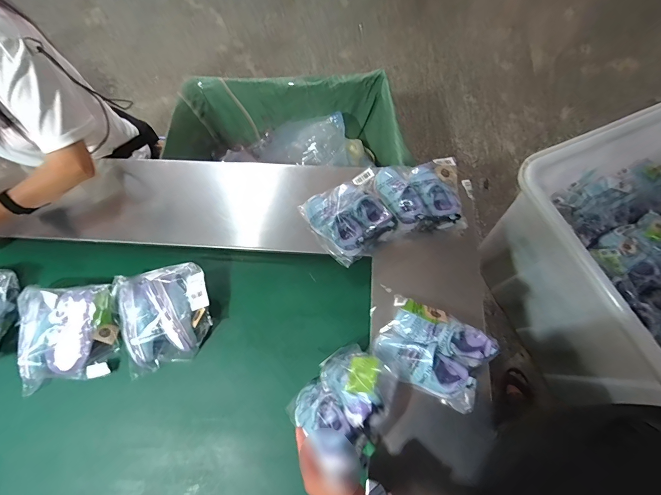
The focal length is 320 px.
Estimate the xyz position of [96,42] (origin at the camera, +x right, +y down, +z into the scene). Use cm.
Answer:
(-147.5, -129.5, 204.9)

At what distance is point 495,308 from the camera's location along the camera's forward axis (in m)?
1.437

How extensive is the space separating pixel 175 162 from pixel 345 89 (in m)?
0.611

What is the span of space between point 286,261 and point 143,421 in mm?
456

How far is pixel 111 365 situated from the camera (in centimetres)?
72.8

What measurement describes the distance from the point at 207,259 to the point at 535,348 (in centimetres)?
128.2

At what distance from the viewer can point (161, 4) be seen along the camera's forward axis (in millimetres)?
2173

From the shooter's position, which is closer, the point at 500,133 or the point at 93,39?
the point at 500,133

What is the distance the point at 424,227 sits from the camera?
0.765 metres

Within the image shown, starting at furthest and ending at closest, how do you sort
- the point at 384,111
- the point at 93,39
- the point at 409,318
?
the point at 93,39
the point at 384,111
the point at 409,318

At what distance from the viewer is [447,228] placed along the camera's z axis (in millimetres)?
767

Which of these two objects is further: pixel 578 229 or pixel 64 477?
pixel 578 229

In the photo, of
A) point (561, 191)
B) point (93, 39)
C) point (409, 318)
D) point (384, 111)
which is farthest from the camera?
point (93, 39)

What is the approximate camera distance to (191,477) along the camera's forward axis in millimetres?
650

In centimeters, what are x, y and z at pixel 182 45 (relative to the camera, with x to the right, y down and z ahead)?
(-94.2, -128.5, 205.9)

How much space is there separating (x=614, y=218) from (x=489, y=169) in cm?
67.3

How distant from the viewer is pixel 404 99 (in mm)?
1845

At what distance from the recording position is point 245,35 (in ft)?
6.623

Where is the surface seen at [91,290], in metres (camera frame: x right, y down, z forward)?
(-0.525, 0.094, 0.714)

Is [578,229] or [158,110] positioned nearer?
[578,229]

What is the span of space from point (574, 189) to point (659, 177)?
1.289 feet

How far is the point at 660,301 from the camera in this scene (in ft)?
3.596

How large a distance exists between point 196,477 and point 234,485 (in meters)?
0.078
